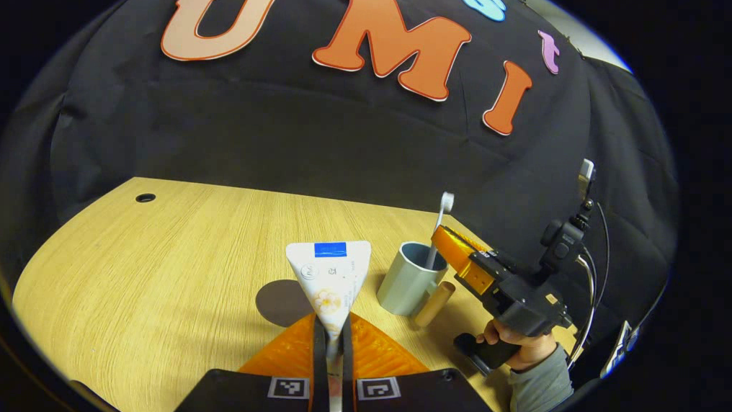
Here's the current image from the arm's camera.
Estimate the distance between the camera and the spot at <135, 220>. Reply in plain English. The spot at <135, 220> sits about 33.3 cm away.
Estimate the distance between the camera and the spot at <171, 311>. Reply in plain English. The spot at <171, 311> sits about 20.9 cm away.
Estimate the distance between the camera and the spot at <475, 211>. Reply in plain English. The spot at <475, 211> sits about 92.4 cm away.
Estimate the distance between the camera and the spot at <474, 209>. Reply in plain English. The spot at <474, 209> sits about 91.8 cm away.
